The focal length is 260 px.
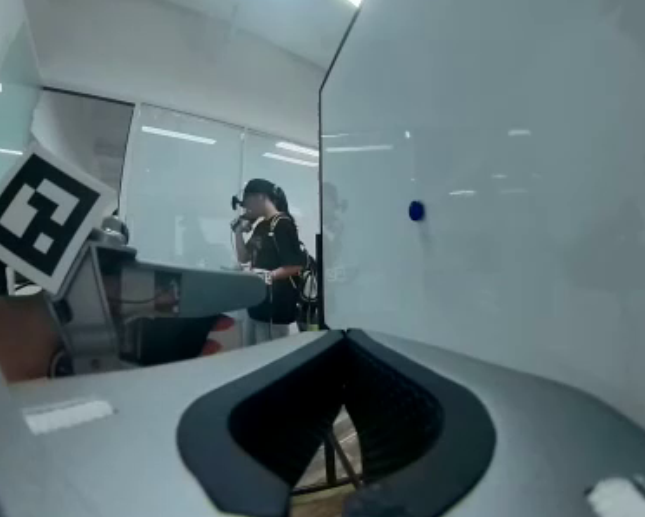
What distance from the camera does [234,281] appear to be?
186mm

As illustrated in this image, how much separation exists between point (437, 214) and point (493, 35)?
0.753 ft

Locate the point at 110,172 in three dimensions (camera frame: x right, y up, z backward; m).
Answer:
(-1.937, 0.676, -1.946)

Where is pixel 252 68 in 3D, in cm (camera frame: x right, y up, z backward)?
(-82.9, 205.6, -238.1)

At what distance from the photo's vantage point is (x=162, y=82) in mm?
1963

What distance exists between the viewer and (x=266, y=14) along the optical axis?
1949 millimetres

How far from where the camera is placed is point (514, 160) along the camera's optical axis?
0.201m

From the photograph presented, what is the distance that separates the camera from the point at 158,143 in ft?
6.910

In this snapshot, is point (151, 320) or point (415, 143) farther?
point (415, 143)

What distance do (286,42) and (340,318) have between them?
10.248 feet

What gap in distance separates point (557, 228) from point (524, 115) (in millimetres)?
109

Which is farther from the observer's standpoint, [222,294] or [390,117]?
[390,117]

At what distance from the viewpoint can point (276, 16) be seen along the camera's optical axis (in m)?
1.983

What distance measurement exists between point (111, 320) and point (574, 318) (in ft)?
1.036

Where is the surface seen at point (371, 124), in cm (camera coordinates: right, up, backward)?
(10.2, 27.7, -48.8)

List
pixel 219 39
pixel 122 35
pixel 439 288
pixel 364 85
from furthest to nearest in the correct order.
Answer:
1. pixel 219 39
2. pixel 122 35
3. pixel 364 85
4. pixel 439 288

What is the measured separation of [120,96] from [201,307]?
9.256 feet

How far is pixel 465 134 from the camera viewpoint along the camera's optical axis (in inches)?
10.05

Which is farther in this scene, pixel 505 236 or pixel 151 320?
pixel 505 236

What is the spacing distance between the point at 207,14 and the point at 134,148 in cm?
158.6

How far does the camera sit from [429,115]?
0.312 meters

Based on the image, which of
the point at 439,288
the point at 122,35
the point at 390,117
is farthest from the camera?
the point at 122,35

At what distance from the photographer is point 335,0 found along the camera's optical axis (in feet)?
5.801
